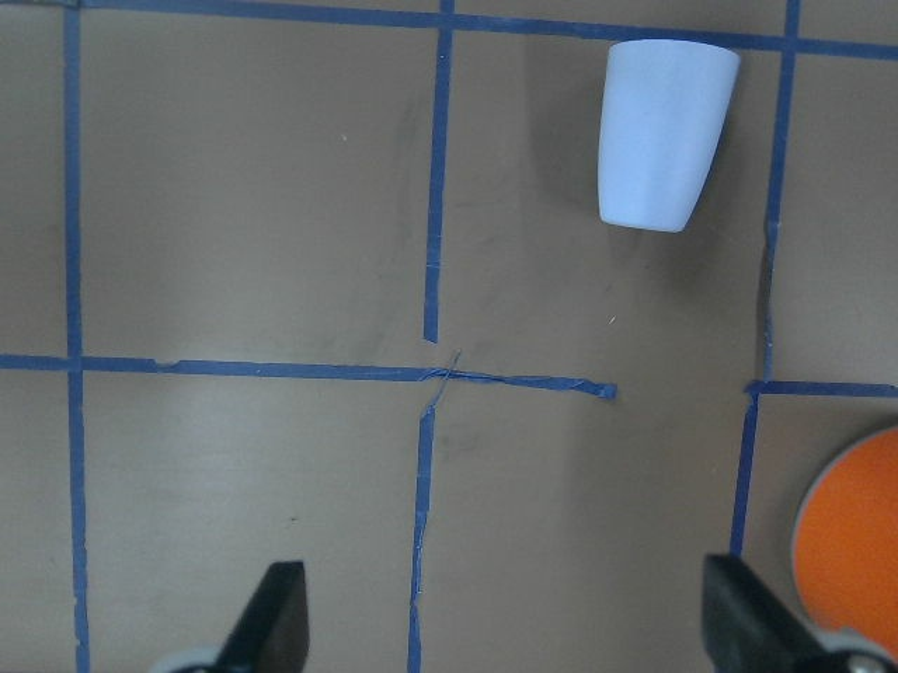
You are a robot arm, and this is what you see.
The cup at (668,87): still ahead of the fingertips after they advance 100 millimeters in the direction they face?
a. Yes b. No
a. Yes
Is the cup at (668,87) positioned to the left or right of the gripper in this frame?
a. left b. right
b. right
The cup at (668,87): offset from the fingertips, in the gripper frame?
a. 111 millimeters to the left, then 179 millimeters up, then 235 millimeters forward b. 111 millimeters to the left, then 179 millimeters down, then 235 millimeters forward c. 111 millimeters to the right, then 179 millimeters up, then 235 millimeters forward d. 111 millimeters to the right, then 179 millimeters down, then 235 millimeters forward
c. 111 millimeters to the right, then 179 millimeters up, then 235 millimeters forward
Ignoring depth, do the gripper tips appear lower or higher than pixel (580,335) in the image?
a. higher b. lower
b. lower
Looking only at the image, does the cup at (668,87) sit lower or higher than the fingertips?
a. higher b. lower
a. higher
